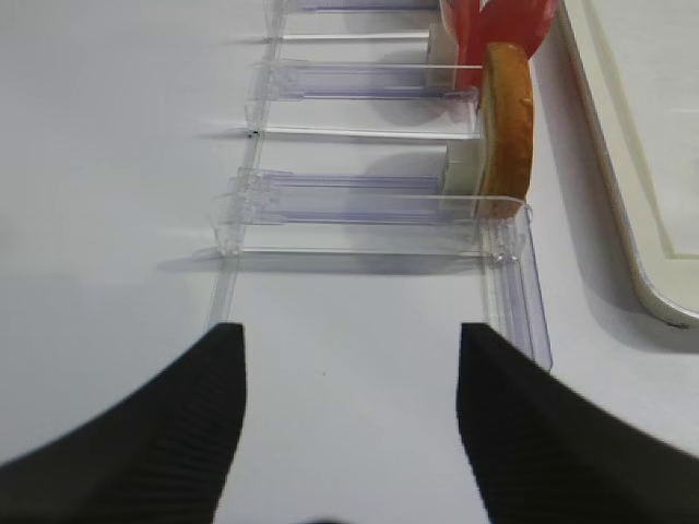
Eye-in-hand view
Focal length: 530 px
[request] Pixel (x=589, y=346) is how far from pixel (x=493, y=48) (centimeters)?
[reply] It comes to 15.9 centimeters.
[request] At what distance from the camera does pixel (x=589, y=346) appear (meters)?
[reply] About 0.273 meters from the camera.
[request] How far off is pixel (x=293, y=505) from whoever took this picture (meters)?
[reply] Around 0.242 meters.
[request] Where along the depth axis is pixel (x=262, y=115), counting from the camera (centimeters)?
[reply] Roughly 38.4 centimeters.
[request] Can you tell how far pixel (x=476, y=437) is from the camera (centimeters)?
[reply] Around 10.6 centimeters.
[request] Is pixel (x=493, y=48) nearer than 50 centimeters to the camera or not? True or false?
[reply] true
